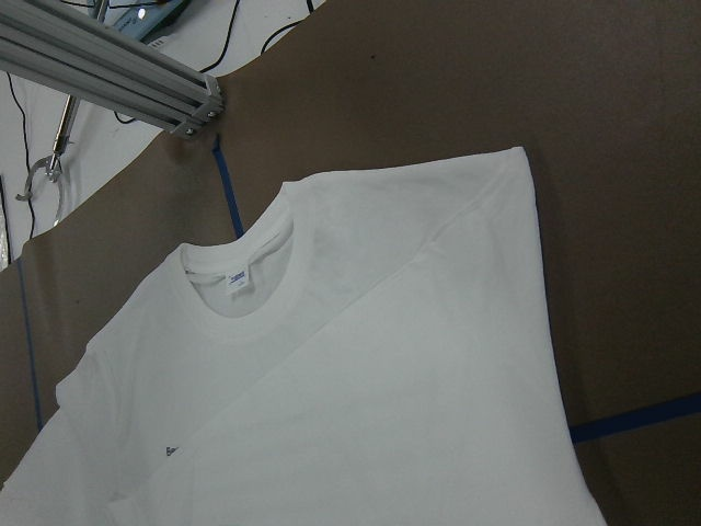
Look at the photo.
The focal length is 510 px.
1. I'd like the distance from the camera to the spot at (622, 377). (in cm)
31 cm
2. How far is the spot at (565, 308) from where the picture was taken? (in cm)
33 cm
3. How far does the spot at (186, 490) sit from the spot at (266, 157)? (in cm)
33 cm
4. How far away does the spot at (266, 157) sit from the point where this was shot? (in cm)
48 cm
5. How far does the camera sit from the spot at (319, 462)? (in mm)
414 mm
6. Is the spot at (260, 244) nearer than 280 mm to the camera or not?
No
